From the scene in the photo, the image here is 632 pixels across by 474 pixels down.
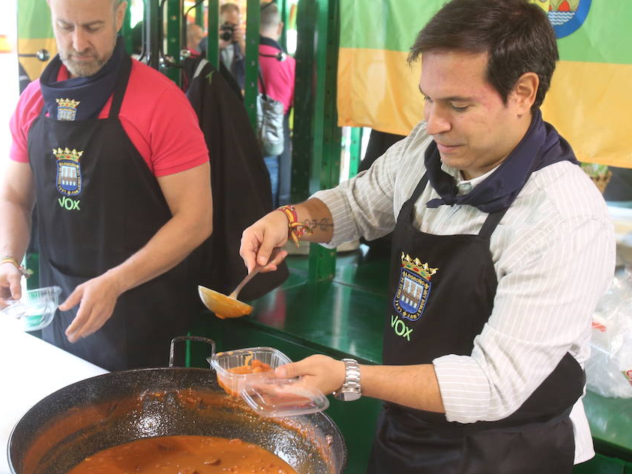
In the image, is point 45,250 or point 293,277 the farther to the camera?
point 293,277

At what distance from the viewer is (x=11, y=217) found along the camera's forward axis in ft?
7.80

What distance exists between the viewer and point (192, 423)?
163cm

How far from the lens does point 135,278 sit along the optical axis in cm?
207

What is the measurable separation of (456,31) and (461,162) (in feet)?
0.85

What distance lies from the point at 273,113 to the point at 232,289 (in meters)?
2.60

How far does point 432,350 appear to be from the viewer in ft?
5.34

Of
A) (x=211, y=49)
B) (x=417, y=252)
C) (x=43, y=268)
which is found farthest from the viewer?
(x=211, y=49)

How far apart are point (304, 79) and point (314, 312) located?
109 cm

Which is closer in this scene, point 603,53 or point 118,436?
point 118,436

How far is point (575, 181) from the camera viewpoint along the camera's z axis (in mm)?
1491

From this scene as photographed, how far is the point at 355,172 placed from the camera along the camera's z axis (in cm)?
494

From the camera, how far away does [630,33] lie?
2.60 metres

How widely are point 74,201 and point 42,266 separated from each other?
1.06ft

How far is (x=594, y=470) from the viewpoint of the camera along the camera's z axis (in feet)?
7.04

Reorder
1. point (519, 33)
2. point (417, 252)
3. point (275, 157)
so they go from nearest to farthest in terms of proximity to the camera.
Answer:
1. point (519, 33)
2. point (417, 252)
3. point (275, 157)

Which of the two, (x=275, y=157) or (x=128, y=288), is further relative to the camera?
(x=275, y=157)

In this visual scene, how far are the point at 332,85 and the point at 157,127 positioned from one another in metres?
1.37

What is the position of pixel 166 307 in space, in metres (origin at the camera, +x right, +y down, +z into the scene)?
(-0.49, 0.23, 2.49)

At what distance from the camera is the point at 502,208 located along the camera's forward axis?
1.50 metres

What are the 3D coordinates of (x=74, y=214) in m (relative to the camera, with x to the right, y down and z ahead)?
(-0.73, -0.07, 2.31)

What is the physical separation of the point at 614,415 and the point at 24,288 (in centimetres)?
177

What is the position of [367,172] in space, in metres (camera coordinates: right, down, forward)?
(0.13, -0.16, 1.95)
